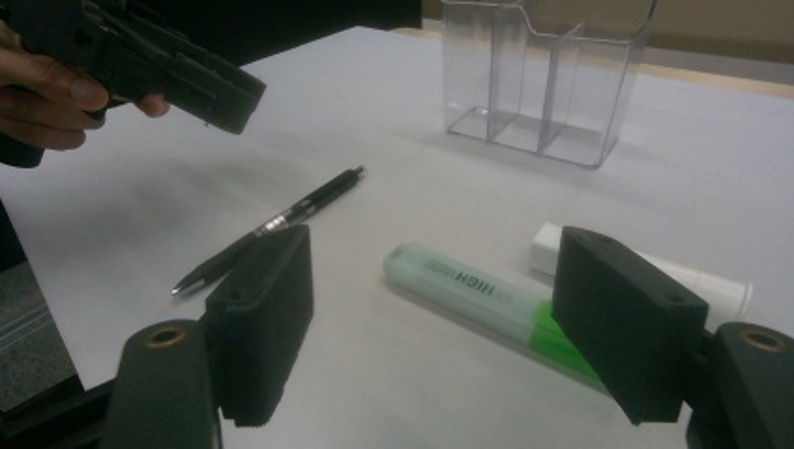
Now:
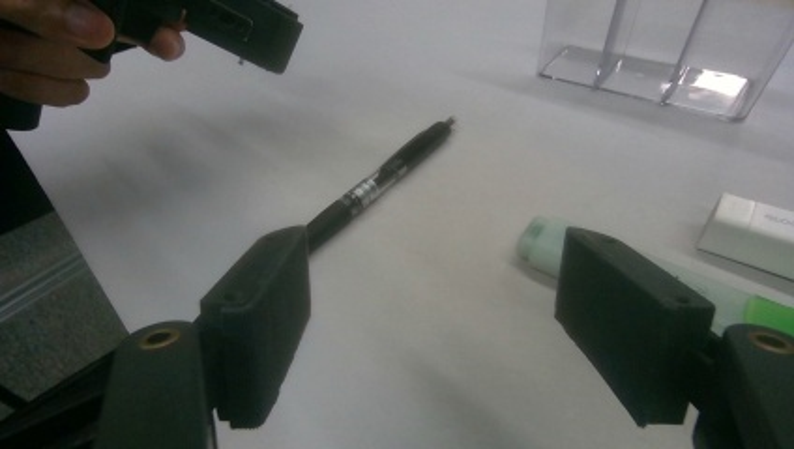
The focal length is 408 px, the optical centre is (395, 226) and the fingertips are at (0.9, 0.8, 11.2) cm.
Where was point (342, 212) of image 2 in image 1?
[251, 242]
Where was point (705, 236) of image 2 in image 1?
[532, 258]
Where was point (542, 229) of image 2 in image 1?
[400, 252]
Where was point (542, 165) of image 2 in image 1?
[427, 204]
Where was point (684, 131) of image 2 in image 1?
[550, 176]
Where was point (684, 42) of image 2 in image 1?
[544, 99]
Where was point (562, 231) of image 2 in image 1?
[416, 253]
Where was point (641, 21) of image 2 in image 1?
[526, 85]
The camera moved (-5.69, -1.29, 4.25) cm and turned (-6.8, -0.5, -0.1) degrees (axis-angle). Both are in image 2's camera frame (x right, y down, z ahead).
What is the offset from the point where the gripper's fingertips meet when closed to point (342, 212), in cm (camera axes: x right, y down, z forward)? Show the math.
In image 1: (251, 242)
Lens distortion: small
With the camera's turn undone = (251, 242) rotated by (6.8, 0.5, 0.1) degrees = (255, 193)
Disparity in x = 255 - 342 = -87 px
Pixels from centre = 255 - 395 = -140 px
Depth = (focal length × move right - pixels from centre × move ahead) / disparity = (408 × (-5.69) - (-140) × 4.25) / (-87) = (-2321.52 - (-595)) / (-87) = -1726.52 / (-87) = 19.8 cm
Right of the camera = (x - centre x) × depth / focal length = (342 - 395) × 19.8 / 408 = -2.6 cm
Down from the camera = (y - centre y) × depth / focal length = (212 - 226) × 19.8 / 408 = -0.7 cm
Offset = (right, down, depth) - fingertips = (-2.6, -0.7, 19.8) - (0.9, 0.8, 11.2) = (-3.5, -1.5, 8.6) cm
Between the fingers? no
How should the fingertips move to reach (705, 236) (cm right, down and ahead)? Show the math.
In image 1: (532, 258)
Lens distortion: small
With the camera's turn undone = (532, 258) rotated by (6.8, 0.5, 0.1) degrees = (536, 210)
Disparity in x = 536 - 705 = -169 px
Pixels from centre = 536 - 395 = 141 px
Depth = (focal length × move right - pixels from centre × move ahead) / disparity = (408 × (-5.69) - 141 × 4.25) / (-169) = (-2321.52 - 599.25) / (-169) = -2920.77 / (-169) = 17.3 cm
Right of the camera ≈ 13.3 cm
Down from the camera ≈ 0.5 cm
Offset = (right, down, depth) - fingertips = (13.3, 0.5, 17.3) - (0.9, 0.8, 11.2) = (12.4, -0.3, 6.1) cm
Between the fingers? no
